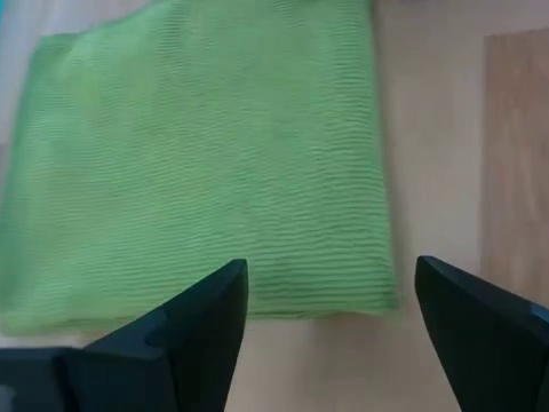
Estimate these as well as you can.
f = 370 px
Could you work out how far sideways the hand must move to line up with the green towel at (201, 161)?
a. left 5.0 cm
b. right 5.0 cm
a

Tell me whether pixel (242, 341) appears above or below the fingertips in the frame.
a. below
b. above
a

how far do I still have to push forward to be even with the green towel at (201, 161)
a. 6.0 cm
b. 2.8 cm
a

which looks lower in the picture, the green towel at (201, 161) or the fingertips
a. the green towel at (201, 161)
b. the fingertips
b

